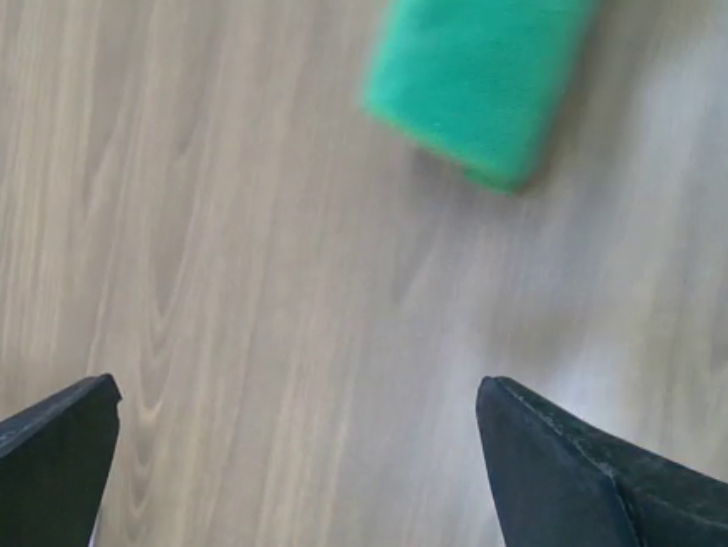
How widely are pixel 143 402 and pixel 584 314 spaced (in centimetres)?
24.6

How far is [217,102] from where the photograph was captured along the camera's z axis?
353mm

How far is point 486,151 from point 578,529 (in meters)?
0.180

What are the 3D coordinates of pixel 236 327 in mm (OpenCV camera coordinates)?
(-68, 29, 348)

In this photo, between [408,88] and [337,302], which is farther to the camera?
[337,302]

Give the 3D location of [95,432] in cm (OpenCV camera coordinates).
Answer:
(-5.6, 3.3, 13.3)

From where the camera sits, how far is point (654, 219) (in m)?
0.268

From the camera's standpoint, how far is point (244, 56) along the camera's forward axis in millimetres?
347

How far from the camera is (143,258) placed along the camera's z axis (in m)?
0.374

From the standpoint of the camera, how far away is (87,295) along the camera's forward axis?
15.40 inches

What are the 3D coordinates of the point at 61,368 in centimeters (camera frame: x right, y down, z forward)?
(-18.9, 5.9, 40.0)

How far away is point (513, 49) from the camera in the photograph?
0.242 m

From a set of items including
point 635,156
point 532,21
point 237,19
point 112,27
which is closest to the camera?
point 532,21

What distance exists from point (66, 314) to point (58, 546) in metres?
0.316

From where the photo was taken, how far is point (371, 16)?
319 millimetres

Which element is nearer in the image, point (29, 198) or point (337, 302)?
point (337, 302)

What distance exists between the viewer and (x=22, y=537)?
0.324 feet

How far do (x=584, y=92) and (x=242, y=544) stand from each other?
27.6 cm

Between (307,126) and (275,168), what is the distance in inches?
1.06

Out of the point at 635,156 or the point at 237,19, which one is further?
the point at 237,19

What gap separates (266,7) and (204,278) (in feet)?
0.470

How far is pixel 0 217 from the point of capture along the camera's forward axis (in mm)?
423

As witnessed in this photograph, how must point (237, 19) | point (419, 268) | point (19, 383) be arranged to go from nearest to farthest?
1. point (419, 268)
2. point (237, 19)
3. point (19, 383)
